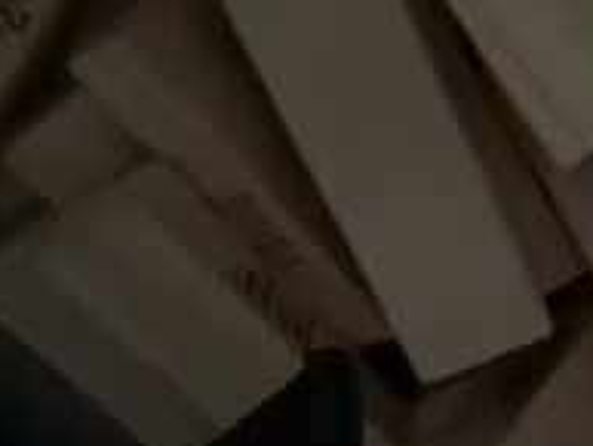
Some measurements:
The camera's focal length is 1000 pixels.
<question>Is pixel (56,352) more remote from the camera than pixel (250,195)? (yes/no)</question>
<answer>yes</answer>
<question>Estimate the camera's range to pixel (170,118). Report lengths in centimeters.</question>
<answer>16.1 cm</answer>
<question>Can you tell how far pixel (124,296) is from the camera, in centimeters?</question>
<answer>17.4 cm</answer>
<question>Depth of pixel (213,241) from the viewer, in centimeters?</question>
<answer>16.9 cm</answer>
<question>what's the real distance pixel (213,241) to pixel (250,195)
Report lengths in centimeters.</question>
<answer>1.1 cm</answer>
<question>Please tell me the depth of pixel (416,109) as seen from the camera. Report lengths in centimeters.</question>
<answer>15.2 cm</answer>
